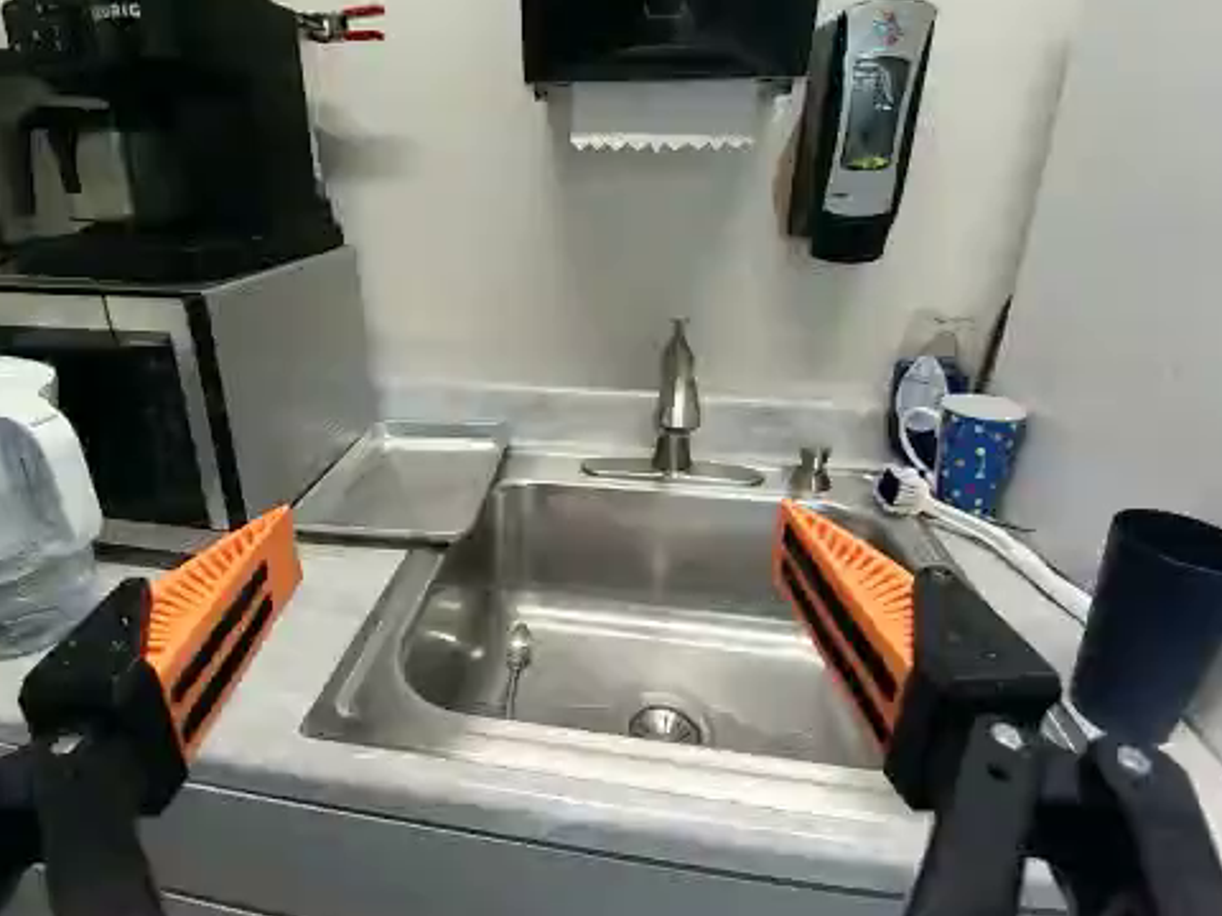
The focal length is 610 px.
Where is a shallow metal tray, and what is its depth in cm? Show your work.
Location: (408, 489)
Edge pixels: (316, 485), (495, 485)
Size in the image = 495 - 316 = 179 px
Actual size ~ 24.0 cm
Distance from the camera = focal length * actual size / size in the image = 610 * 24.0 / 179 = 81.8 cm
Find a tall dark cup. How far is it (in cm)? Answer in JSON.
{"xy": [1159, 627], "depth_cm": 42.9}
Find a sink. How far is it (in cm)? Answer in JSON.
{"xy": [533, 739], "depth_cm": 48.2}
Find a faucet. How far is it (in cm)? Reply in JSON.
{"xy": [681, 413], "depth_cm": 63.0}
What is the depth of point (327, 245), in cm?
83.5
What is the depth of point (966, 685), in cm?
10.7
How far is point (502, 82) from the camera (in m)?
0.838
